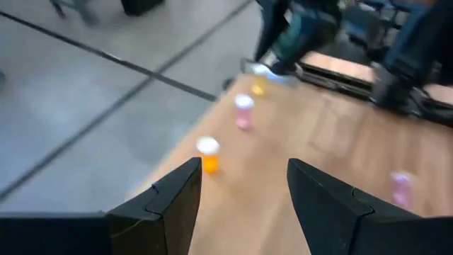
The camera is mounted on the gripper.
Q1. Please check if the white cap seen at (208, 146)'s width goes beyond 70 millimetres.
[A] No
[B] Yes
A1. [A]

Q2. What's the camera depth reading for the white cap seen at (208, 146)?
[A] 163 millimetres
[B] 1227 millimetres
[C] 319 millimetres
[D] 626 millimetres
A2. [C]

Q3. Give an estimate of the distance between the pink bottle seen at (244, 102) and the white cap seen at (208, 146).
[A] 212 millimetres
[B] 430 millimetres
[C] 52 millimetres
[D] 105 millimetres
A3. [D]

